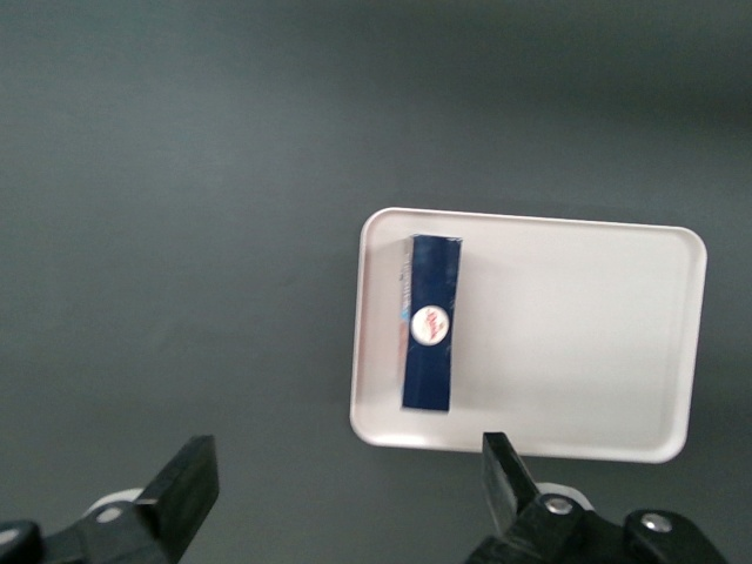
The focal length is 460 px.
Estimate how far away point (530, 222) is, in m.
0.474
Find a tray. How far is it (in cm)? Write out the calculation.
Location: (576, 341)
Edge pixels: (355, 324), (696, 348)
Apparent span = sqrt((696 - 355)^2 + (348 - 324)^2) = 342 px
True span ≈ 36.3 cm
Depth = focal length * true span / apparent span = 460 * 36.3 / 342 = 48.8 cm
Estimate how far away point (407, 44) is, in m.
0.466
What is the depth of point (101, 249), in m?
0.478
